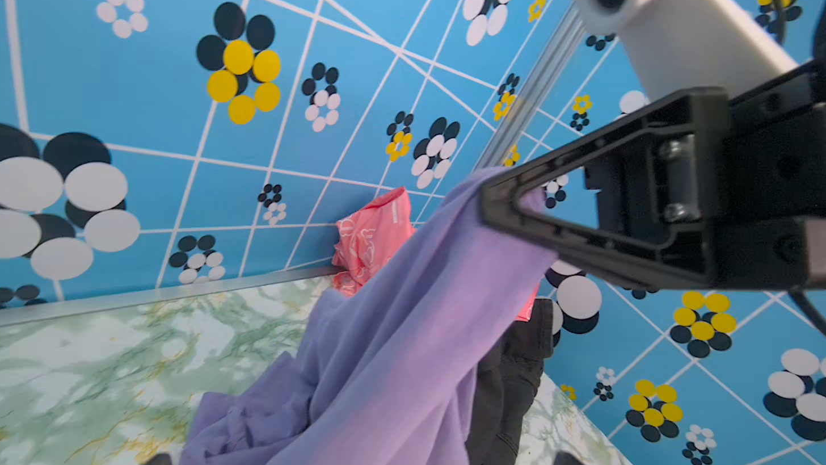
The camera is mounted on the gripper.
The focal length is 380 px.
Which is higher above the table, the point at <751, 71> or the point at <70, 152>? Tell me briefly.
It's the point at <751, 71>.
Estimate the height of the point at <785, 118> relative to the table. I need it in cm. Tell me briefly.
Its height is 41.4 cm.
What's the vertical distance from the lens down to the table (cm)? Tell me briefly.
The camera is at 38.9 cm.
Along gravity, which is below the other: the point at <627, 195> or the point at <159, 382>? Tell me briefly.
The point at <159, 382> is lower.
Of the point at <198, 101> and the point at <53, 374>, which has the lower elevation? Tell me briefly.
It's the point at <53, 374>.
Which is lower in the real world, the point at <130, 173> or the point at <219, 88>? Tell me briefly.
It's the point at <130, 173>.
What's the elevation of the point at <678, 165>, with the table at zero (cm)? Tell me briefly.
Its height is 38.9 cm.
